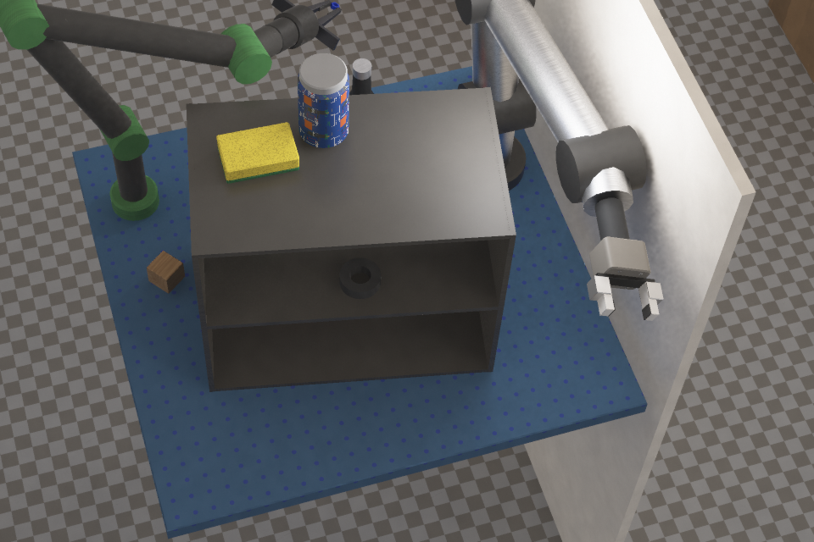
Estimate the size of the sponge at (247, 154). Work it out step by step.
Real size ≈ 10.7 cm
Edge pixels: (221, 159), (295, 145)
Size in the image = sqrt((295 - 221)^2 + (159 - 145)^2) = 75 px
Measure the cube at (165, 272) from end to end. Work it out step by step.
Real size ≈ 5.6 cm
Edge pixels: (156, 286), (175, 257)
Size in the image = sqrt((175 - 156)^2 + (286 - 257)^2) = 35 px
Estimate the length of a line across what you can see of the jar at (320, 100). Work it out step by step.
Real size ≈ 7.1 cm
Edge pixels: (298, 100), (348, 100)
Size in the image = 348 - 298 = 50 px
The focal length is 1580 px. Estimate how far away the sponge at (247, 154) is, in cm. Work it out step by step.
Depth = focal length * real size / size in the image = 1580 * 10.7 / 75 = 225.4 cm
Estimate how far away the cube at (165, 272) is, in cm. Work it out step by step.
Depth = focal length * real size / size in the image = 1580 * 5.6 / 35 = 252.8 cm
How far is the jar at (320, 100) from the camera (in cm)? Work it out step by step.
Depth = focal length * real size / size in the image = 1580 * 7.1 / 50 = 224.4 cm
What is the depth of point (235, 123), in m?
2.295
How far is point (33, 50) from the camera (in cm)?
225.0
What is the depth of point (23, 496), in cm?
332.9
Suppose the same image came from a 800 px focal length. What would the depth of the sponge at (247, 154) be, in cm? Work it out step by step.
Depth = focal length * real size / size in the image = 800 * 10.7 / 75 = 114.1 cm
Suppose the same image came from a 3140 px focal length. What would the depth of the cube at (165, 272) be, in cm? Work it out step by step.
Depth = focal length * real size / size in the image = 3140 * 5.6 / 35 = 502.4 cm
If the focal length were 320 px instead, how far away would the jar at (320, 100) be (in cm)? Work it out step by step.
Depth = focal length * real size / size in the image = 320 * 7.1 / 50 = 45.4 cm
